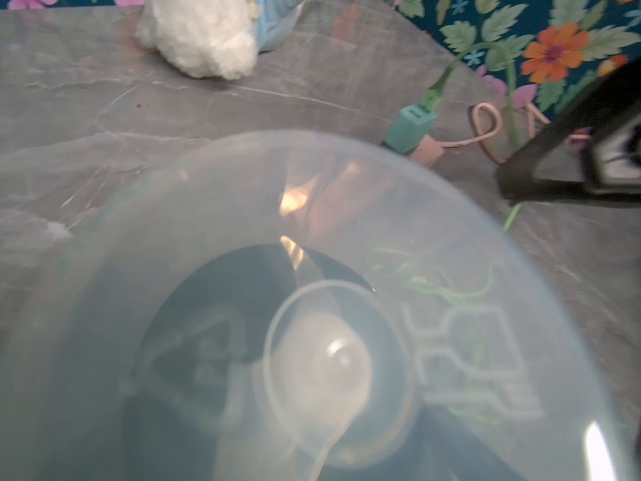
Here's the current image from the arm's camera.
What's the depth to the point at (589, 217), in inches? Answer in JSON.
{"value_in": 17.3}
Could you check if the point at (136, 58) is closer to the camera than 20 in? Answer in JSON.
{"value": true}
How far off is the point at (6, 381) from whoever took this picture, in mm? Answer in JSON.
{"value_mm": 130}
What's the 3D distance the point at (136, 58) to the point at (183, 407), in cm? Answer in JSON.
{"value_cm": 36.4}
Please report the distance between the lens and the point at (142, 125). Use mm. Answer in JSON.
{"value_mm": 254}
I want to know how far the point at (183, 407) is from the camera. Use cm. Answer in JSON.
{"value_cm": 16.0}
